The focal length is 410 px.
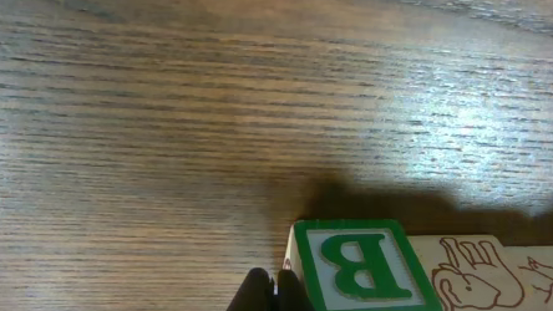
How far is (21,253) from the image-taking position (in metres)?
0.103

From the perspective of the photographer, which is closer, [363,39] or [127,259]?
[363,39]

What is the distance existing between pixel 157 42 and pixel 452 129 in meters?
0.069

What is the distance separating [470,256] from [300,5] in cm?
8.2

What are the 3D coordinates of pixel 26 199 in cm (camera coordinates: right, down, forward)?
(-5.8, 1.0, 9.3)

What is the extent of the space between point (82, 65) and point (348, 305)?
0.072 m

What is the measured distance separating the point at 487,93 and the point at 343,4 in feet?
0.135

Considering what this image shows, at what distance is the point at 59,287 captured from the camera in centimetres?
11.2

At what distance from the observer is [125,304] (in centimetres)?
12.0

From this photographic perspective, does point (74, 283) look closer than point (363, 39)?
No

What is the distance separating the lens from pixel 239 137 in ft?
0.294

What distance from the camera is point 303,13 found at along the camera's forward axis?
75 millimetres

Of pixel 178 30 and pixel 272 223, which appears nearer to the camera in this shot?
pixel 178 30

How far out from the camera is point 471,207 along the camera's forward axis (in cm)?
11.3

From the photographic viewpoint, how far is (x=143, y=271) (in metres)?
0.113

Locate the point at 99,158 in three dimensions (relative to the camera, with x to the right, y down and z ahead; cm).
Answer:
(-3.9, 0.1, 8.9)

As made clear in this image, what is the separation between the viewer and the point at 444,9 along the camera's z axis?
0.077 meters

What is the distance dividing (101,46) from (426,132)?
7.3cm

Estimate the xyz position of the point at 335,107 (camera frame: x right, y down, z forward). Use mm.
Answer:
(13, -10, 88)

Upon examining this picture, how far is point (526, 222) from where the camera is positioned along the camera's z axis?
0.391 ft

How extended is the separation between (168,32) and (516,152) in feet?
0.290
